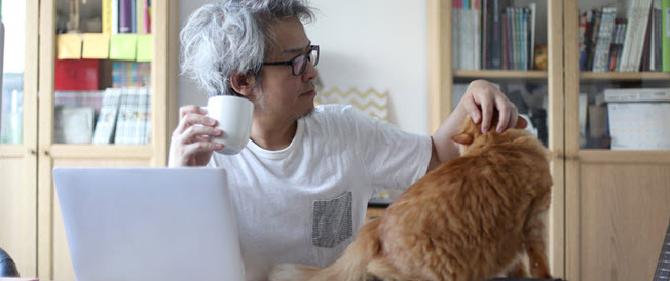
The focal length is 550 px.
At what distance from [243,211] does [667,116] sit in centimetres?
190

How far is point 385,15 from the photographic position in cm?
259

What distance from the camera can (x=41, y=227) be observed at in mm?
2208

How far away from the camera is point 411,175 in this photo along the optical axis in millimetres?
1298

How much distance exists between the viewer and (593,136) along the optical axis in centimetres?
227

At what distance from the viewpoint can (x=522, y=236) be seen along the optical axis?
2.69 ft

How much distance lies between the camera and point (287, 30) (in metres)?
1.19

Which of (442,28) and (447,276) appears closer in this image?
(447,276)

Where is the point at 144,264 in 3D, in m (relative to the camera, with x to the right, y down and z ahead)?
(-0.24, 0.16, 0.70)

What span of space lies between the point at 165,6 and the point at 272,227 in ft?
4.66

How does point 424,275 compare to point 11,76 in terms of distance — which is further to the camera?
point 11,76

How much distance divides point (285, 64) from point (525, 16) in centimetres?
151

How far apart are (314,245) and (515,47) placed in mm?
1547

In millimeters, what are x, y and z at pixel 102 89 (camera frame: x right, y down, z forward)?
(-1015, -222, 2384)

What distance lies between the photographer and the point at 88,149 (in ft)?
7.43

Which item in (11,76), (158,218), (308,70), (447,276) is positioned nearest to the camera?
(158,218)

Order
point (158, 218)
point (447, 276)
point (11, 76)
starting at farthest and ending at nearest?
point (11, 76), point (447, 276), point (158, 218)

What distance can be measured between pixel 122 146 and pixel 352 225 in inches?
53.2

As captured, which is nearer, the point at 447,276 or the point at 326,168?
the point at 447,276

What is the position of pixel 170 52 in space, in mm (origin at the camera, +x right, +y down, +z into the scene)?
(-693, -369, 2303)

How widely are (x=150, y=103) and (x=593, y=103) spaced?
6.05ft

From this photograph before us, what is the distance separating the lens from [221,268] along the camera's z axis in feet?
2.21

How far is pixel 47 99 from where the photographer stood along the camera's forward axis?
2.23 metres
